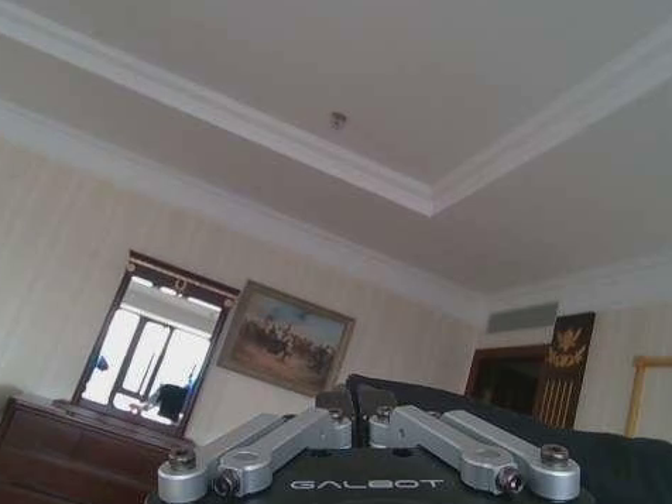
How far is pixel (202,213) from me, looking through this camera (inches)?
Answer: 147.6
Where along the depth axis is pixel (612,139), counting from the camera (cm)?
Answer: 203.9
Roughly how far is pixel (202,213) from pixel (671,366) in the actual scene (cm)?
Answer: 281.5
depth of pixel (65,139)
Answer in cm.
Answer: 356.7
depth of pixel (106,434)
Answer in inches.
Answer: 112.6
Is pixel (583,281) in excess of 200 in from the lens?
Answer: no
